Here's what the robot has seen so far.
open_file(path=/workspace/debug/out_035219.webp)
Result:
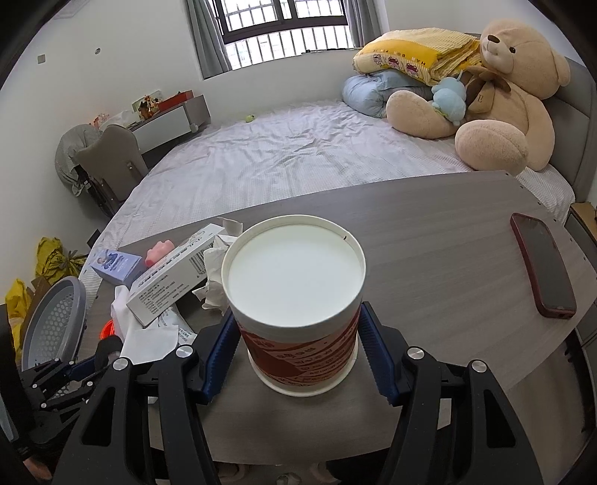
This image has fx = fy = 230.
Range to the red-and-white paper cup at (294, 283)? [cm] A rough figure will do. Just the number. 8
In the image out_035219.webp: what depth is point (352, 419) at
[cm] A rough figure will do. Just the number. 13
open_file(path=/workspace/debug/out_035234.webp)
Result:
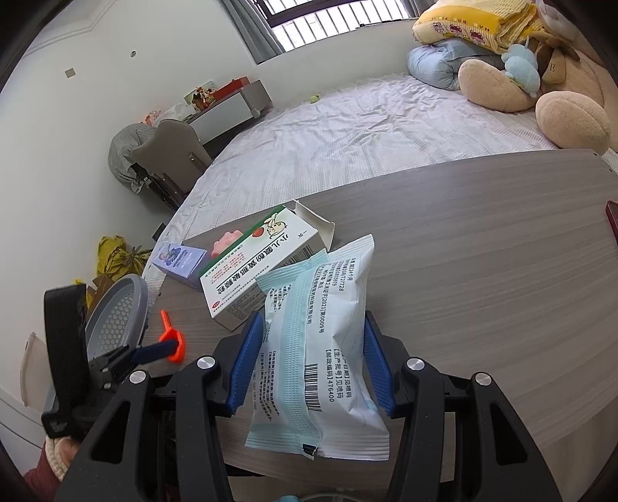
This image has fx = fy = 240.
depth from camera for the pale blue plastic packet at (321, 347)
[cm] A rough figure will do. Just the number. 9
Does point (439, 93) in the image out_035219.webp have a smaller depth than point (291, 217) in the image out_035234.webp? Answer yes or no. no
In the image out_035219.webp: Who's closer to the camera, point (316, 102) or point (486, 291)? point (486, 291)
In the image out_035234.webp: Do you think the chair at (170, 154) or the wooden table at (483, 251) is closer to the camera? wooden table
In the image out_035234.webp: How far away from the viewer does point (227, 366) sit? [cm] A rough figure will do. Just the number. 8
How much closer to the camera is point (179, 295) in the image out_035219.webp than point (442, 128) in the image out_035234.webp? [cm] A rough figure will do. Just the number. 29
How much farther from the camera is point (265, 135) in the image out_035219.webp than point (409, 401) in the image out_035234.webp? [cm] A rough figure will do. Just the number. 85
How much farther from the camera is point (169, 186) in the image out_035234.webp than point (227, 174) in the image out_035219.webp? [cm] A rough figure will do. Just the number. 59
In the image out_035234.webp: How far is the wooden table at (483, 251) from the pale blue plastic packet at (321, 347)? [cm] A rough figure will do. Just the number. 16
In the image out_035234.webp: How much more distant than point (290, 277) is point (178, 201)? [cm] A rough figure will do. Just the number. 130
